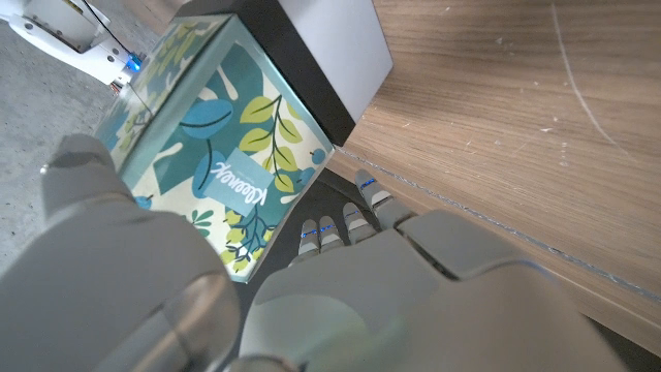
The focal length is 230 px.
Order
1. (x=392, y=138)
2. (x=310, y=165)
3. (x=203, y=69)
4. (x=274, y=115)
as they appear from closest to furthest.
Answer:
(x=203, y=69) < (x=274, y=115) < (x=310, y=165) < (x=392, y=138)

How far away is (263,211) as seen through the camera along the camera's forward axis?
16.8 centimetres

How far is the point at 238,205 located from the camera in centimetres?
15.5

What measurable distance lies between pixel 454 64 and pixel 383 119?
0.392 ft

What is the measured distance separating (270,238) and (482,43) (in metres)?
0.186

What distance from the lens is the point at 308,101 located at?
15.5 centimetres

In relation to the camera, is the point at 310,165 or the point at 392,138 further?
the point at 392,138

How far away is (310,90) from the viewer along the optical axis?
0.500ft

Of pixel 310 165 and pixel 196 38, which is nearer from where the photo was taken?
pixel 196 38

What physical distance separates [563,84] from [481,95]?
45 mm

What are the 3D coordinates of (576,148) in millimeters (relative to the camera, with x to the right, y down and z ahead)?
(174, -28, 161)

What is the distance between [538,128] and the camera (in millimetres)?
166

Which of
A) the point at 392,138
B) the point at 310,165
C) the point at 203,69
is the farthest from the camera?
the point at 392,138

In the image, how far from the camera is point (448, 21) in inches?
5.64

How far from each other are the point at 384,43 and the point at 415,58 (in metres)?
0.026

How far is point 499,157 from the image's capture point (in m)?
0.216

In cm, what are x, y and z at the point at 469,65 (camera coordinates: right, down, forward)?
(9.9, -7.9, 15.9)

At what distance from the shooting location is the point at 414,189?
16.53 inches

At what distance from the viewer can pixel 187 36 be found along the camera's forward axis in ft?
0.428

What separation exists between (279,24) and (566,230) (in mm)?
329

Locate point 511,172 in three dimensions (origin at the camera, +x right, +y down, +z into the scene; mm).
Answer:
(178, -17, 221)

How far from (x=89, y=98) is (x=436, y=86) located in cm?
128.1
